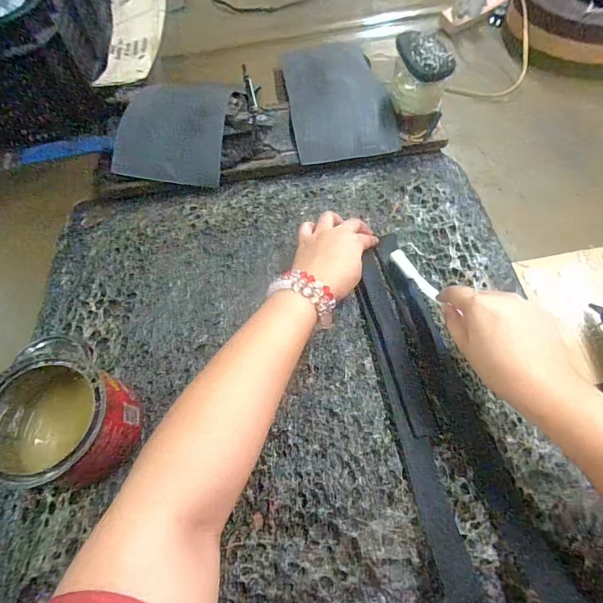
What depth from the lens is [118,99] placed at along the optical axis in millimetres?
536

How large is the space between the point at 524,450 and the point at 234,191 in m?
0.456

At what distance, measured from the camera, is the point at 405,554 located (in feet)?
1.010

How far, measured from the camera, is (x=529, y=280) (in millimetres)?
433

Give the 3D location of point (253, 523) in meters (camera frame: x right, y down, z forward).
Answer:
(-0.043, 0.197, 0.326)

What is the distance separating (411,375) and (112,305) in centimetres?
35.1

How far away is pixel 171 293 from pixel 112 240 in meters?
0.126

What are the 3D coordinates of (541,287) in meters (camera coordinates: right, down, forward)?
(0.279, -0.016, 0.428)

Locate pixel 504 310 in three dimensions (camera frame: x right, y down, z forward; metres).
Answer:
(0.156, 0.007, 0.281)

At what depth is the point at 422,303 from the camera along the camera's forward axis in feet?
1.349

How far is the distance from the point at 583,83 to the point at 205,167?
622mm

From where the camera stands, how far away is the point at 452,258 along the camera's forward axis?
17.29 inches

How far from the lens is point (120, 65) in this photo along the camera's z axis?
0.592 meters

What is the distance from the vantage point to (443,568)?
301 millimetres

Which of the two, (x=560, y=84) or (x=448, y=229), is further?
(x=560, y=84)

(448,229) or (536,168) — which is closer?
(448,229)

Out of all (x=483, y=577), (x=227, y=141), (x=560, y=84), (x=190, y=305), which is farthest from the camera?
(x=560, y=84)

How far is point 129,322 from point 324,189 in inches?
12.03

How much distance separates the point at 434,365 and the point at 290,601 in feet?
0.799

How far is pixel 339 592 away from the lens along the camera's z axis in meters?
0.299

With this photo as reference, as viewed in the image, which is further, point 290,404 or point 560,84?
point 560,84

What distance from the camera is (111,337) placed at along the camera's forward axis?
0.420m

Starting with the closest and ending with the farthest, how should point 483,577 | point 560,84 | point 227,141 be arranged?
point 483,577 < point 227,141 < point 560,84
